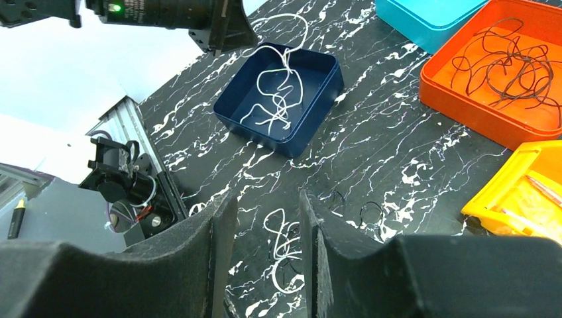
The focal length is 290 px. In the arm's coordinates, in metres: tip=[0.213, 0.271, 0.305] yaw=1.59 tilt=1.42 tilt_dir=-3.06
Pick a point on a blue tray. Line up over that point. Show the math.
Blue tray: pixel (317, 65)
Going straight down, the gripper lands at: (351, 277)
Gap right in the picture ≈ -0.008 m
Gap up in the picture ≈ 0.371 m
Picture right, in the arm's axes = (cos(yaw), sin(yaw)) = (cos(1.59), sin(1.59)) = (-0.019, 1.000)
Picture up, in the arm's axes = (-sin(yaw), cos(yaw)) = (-1.000, -0.019)
Move = gap right × picture right + gap up × picture up = -0.008 × (-0.019, 1.000) + 0.371 × (-1.000, -0.019) = (-0.371, -0.015) m
Goal = tip + move = (0.213, 0.271) + (-0.371, -0.015) = (-0.158, 0.256) m
Distance to move = √((-0.371)² + (-0.015)²) = 0.371 m
Already lined up (within 0.02 m)? 0.371 ≥ 0.02, so no
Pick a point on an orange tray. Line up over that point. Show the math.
Orange tray: pixel (513, 125)
Going straight down, the gripper lands at: (351, 277)
Gap right in the picture ≈ 0.227 m
Gap up in the picture ≈ 0.151 m
Picture right, in the arm's axes = (cos(yaw), sin(yaw)) = (cos(1.59), sin(1.59)) = (-0.019, 1.000)
Picture up, in the arm's axes = (-sin(yaw), cos(yaw)) = (-1.000, -0.019)
Move = gap right × picture right + gap up × picture up = 0.227 × (-0.019, 1.000) + 0.151 × (-1.000, -0.019) = (-0.155, 0.224) m
Goal = tip + move = (0.213, 0.271) + (-0.155, 0.224) = (0.058, 0.495) m
Distance to move = √((-0.155)² + 0.224²) = 0.272 m
Already lined up (within 0.02 m)? 0.272 ≥ 0.02, so no
